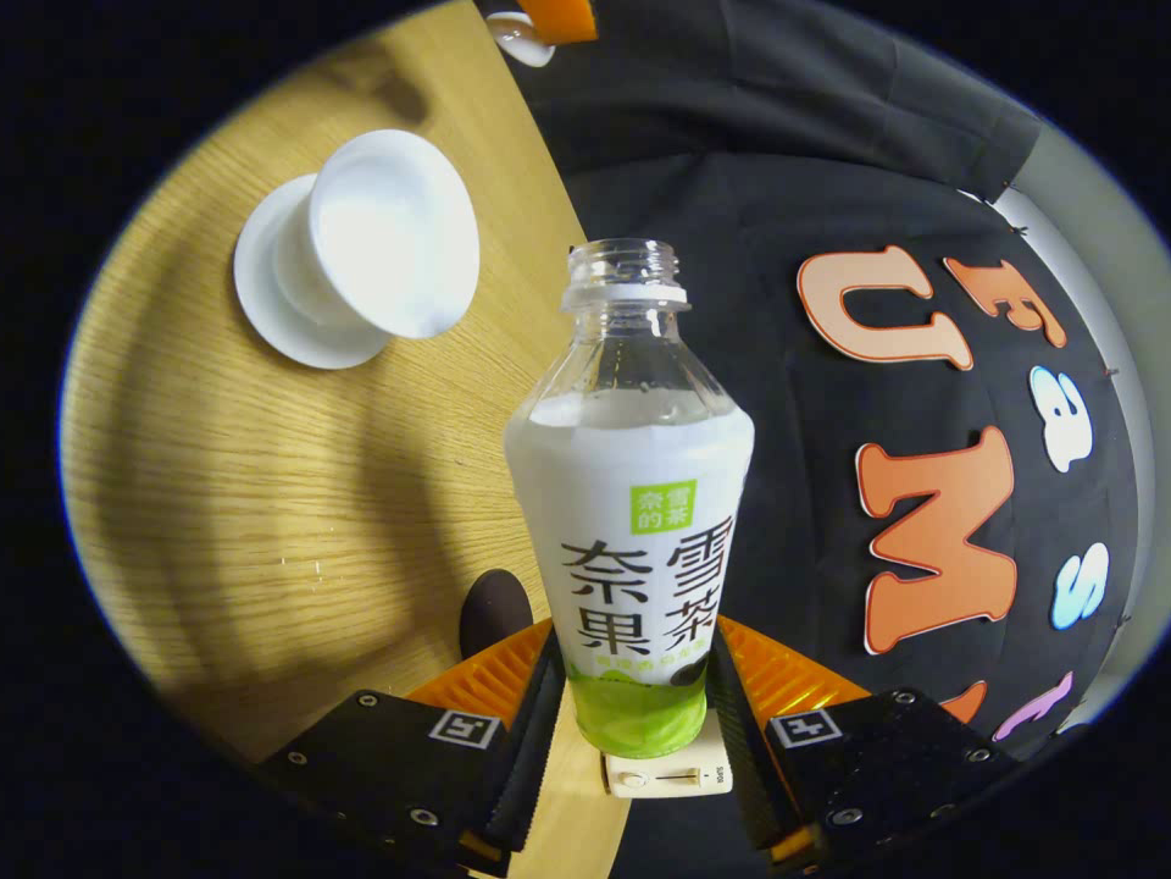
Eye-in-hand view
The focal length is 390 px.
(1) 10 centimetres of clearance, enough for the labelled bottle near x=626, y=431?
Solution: Yes
